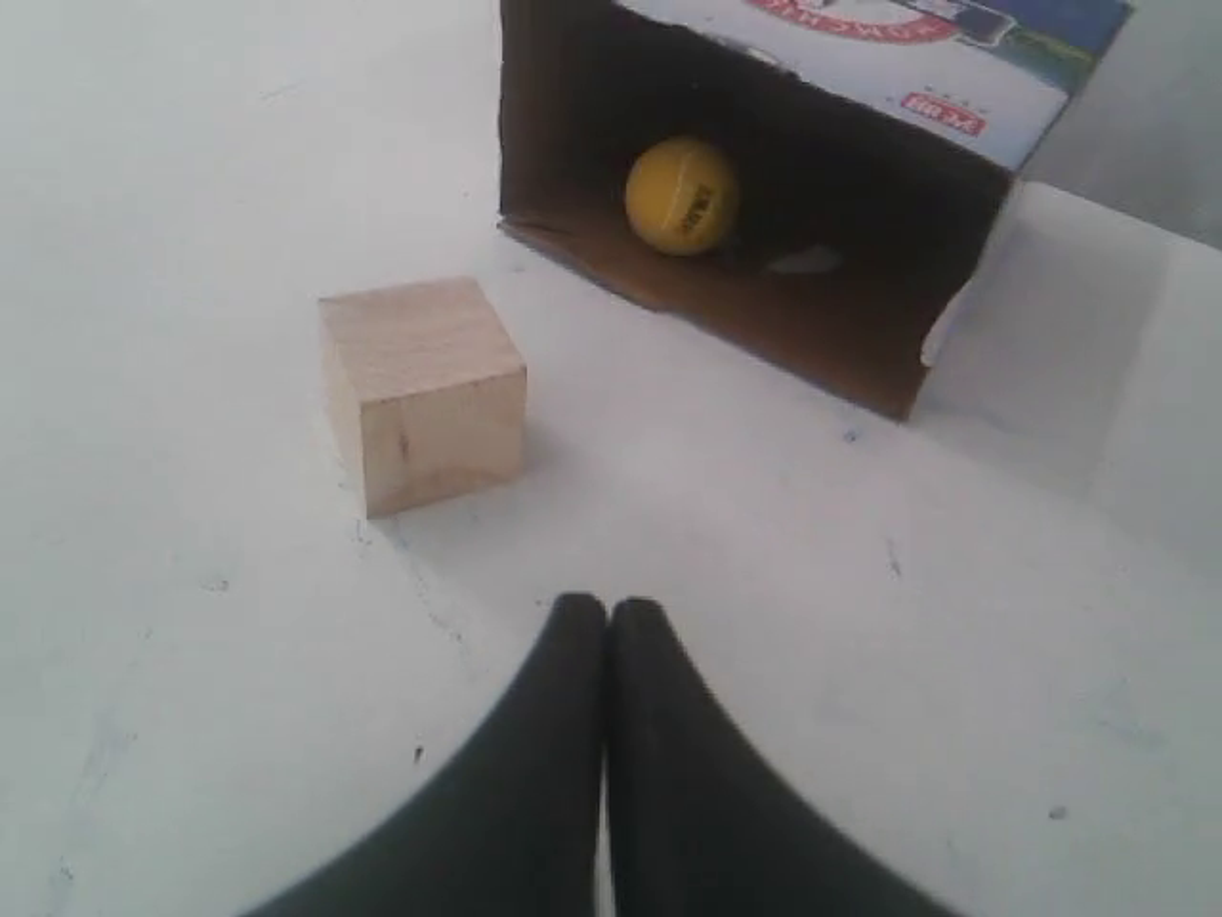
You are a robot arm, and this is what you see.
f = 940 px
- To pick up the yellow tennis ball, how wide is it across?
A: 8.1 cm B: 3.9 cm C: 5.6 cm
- C
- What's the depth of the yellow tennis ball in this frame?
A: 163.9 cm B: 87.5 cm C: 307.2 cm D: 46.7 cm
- D
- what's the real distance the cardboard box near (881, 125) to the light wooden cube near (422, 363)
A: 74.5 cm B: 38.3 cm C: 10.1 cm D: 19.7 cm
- D
